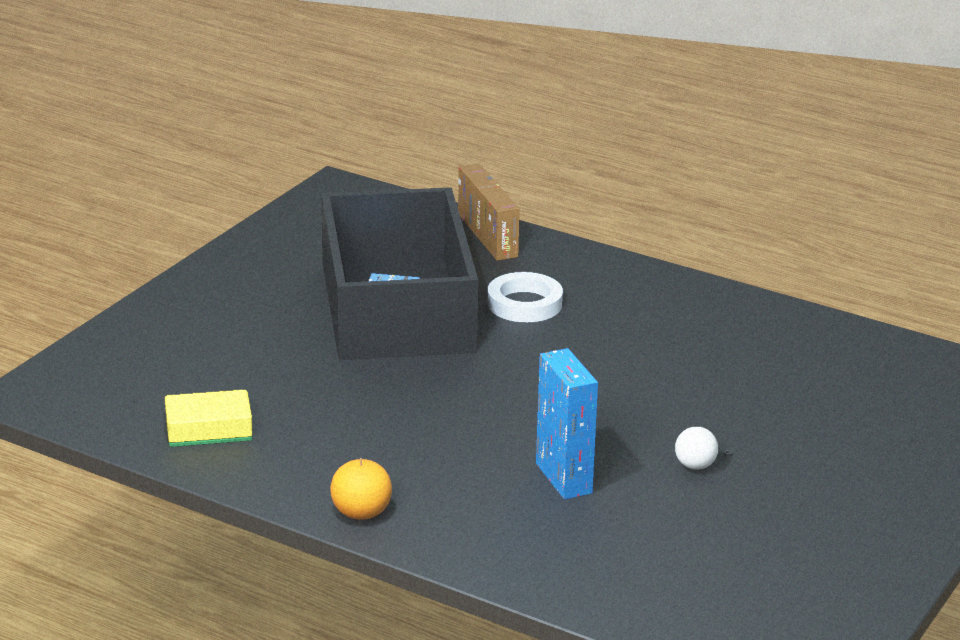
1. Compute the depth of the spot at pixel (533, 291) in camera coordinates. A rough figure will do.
3.4 m
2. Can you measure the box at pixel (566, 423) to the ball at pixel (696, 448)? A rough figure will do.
0.2 m
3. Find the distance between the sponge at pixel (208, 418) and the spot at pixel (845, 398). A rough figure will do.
0.9 m
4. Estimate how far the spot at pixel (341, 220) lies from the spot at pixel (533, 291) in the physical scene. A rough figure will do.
0.3 m
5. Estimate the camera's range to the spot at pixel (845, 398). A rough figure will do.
3.2 m
